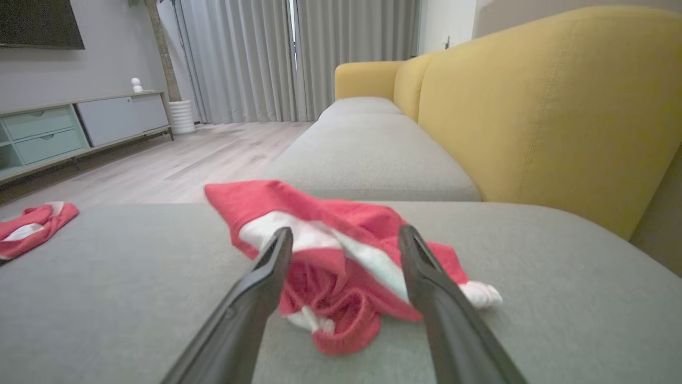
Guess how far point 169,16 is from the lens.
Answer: 120.0 inches.
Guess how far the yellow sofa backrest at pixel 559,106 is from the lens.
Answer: 17.8 inches.
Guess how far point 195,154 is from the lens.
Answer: 87.7 inches.
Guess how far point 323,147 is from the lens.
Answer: 31.5 inches.
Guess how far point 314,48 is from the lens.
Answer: 126.5 inches.
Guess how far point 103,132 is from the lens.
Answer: 77.5 inches.
